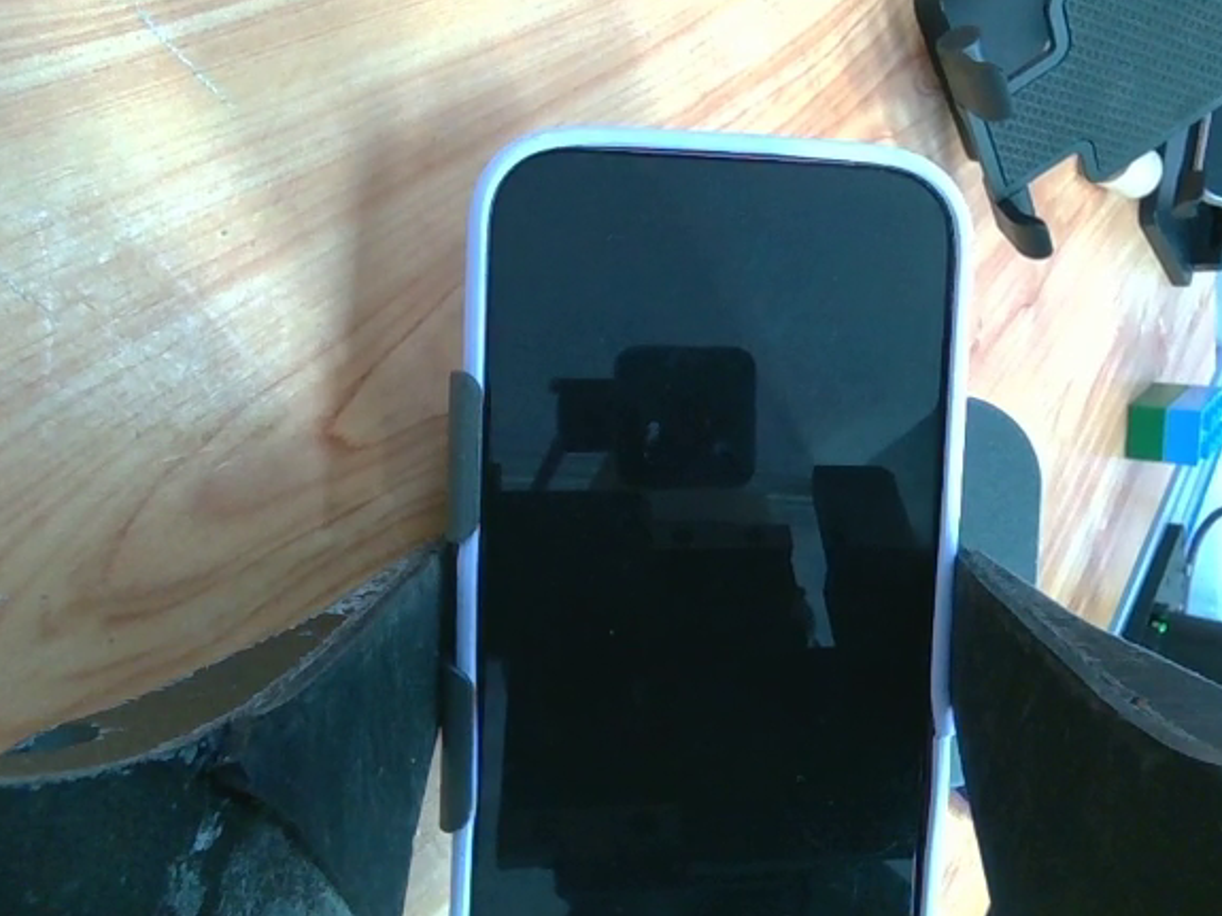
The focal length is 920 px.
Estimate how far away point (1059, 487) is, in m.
0.43
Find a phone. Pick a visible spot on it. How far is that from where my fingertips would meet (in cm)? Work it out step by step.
Where the fingertips would meet: at (703, 561), depth ≈ 14.9 cm
Phone: at (717, 290), depth ≈ 13.0 cm
Forward = object depth − fingertip depth = 13.0 − 14.9 = -1.9 cm
Right of the fingertips ≈ 0.2 cm
Down from the fingertips ≈ -4.0 cm
Total distance = √(forward² + right² + down²) = √((-1.9)² + 0.2² + (-4.0)²) = 4.4 cm
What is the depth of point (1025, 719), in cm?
10.6
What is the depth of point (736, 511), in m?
0.13
